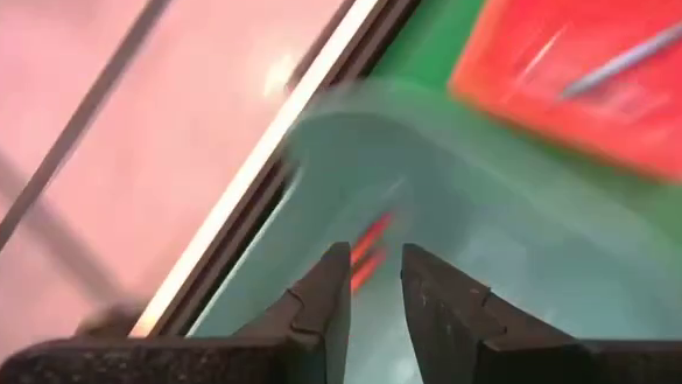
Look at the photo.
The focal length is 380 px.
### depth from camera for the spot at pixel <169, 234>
4.2 feet.

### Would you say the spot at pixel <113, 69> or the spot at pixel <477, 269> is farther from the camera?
The spot at pixel <113, 69>.

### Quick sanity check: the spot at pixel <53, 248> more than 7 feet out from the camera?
No.

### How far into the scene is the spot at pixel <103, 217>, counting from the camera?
4.4 feet.

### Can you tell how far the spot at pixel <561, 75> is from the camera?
0.8 feet.

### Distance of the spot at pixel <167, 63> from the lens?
4.4 feet.

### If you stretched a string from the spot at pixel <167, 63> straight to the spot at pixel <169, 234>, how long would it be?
2.0 feet.

